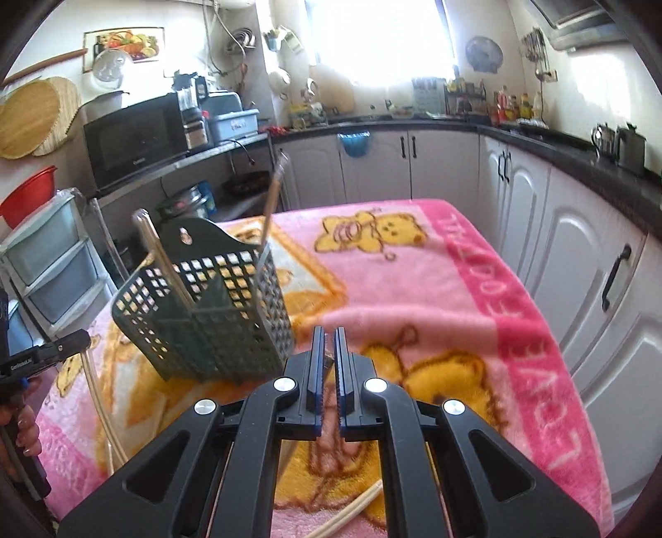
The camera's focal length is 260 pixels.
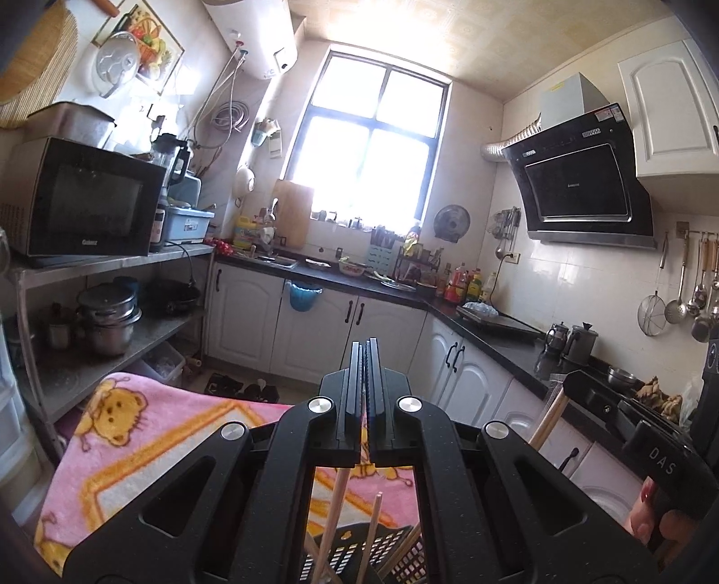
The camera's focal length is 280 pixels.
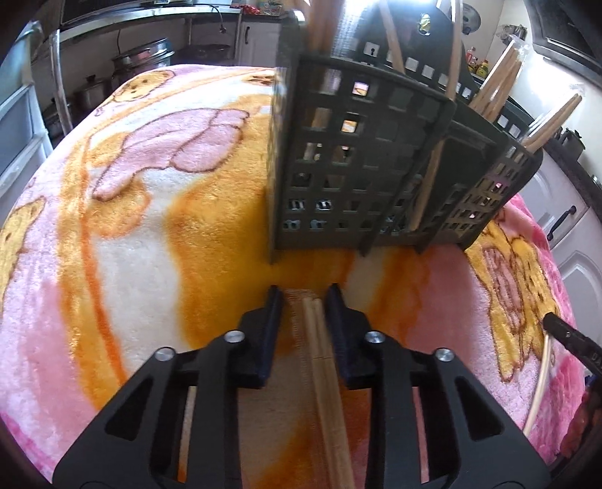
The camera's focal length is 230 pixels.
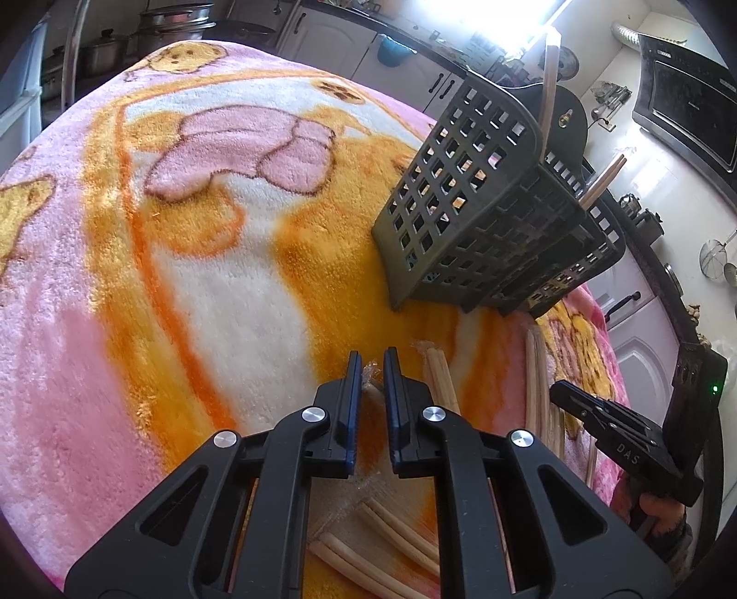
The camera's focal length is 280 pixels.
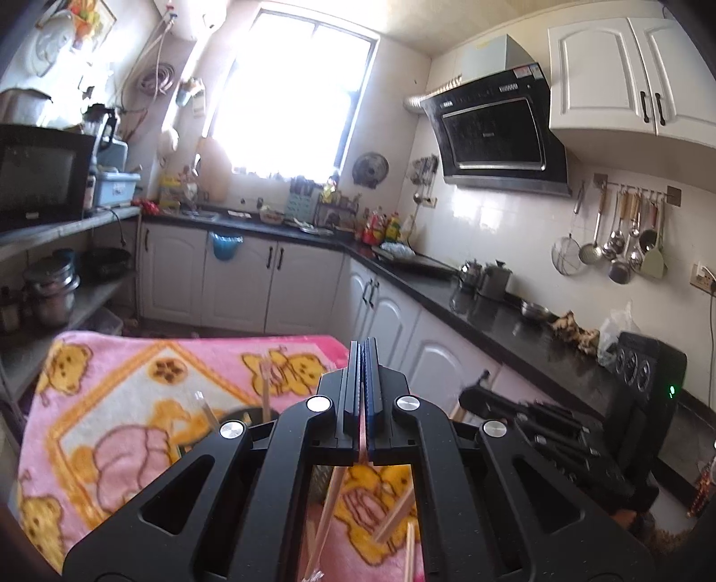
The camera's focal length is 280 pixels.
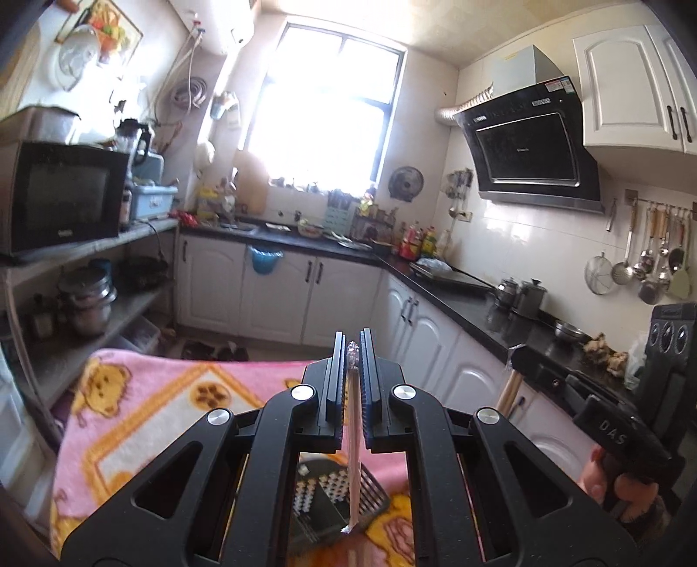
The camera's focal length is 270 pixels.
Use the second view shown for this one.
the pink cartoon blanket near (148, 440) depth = 320 mm.
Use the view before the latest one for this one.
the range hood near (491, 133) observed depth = 1119 mm.
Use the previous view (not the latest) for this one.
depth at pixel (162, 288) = 1334 mm.
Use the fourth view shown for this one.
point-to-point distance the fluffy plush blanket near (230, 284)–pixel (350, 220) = 95 mm.
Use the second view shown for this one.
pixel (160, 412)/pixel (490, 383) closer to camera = Pixel (160, 412).
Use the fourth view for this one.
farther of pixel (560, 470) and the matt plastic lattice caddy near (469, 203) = The matt plastic lattice caddy near (469, 203).
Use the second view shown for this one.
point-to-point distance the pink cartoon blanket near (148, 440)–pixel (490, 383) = 1011 mm.
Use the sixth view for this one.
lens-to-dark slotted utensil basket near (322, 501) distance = 241 mm.
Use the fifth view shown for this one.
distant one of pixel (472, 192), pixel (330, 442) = Pixel (472, 192).
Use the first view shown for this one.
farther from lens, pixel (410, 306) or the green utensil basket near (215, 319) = Pixel (410, 306).
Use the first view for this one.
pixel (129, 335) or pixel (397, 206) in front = Pixel (129, 335).
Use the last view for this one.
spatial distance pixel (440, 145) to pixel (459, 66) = 948 mm.
